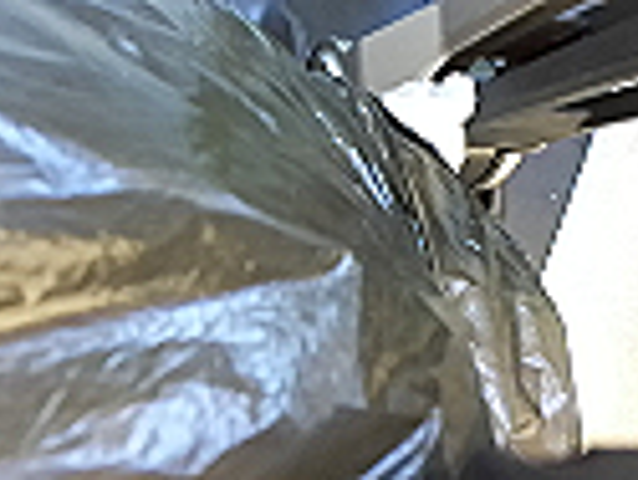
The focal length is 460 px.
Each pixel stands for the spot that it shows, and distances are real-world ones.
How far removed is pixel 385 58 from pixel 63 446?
0.946ft

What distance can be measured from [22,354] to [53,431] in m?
0.016

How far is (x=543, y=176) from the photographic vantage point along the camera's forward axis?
1.823 ft

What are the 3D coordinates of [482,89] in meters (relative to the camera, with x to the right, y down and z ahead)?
(0.092, -0.085, 0.258)

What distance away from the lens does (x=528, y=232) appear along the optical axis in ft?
1.791

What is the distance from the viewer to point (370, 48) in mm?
321

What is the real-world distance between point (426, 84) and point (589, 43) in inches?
2.92

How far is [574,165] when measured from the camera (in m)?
0.577

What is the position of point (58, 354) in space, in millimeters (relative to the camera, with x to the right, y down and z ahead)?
(-51, 23, 93)

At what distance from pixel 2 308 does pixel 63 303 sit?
0.034ft

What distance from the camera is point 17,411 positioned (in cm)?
8.5

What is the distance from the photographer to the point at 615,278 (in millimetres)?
1059

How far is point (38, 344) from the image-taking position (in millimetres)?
92

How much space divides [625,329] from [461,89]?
3.677 feet

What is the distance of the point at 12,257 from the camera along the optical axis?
95mm

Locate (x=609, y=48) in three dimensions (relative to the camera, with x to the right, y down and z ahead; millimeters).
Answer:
(120, -79, 188)

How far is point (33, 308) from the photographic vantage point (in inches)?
3.68
